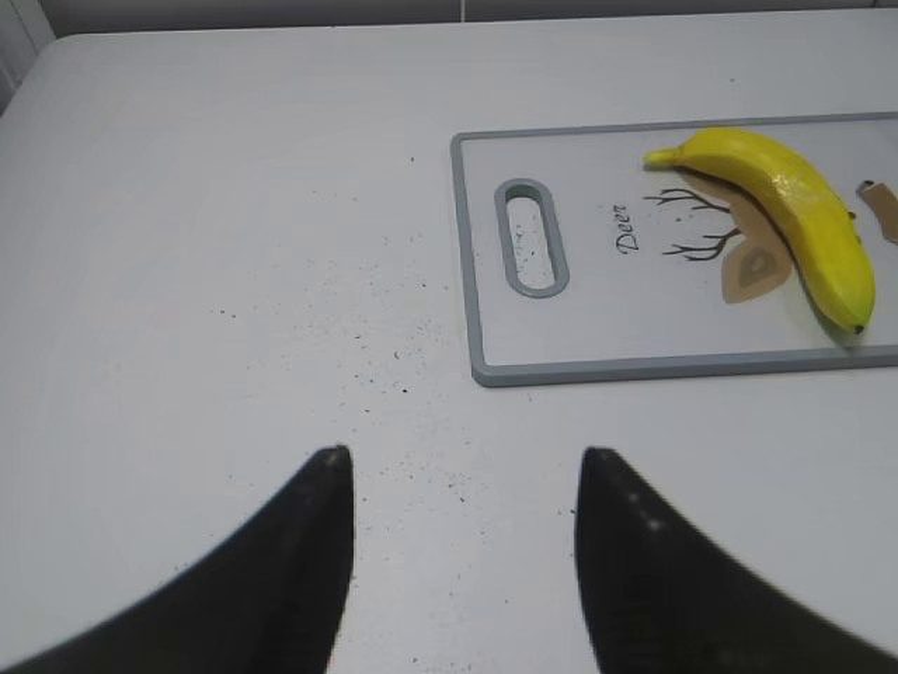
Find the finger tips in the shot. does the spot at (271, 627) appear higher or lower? In the shot, the spot at (271, 627) appears lower than the finger tips.
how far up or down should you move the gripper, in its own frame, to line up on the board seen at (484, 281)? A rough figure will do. Move the gripper 0.06 meters down.
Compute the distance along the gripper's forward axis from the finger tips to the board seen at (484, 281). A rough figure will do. 0.31 meters from the fingertips.
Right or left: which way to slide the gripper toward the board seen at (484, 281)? From what I can see, right.
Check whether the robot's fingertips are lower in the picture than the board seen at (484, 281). Yes.
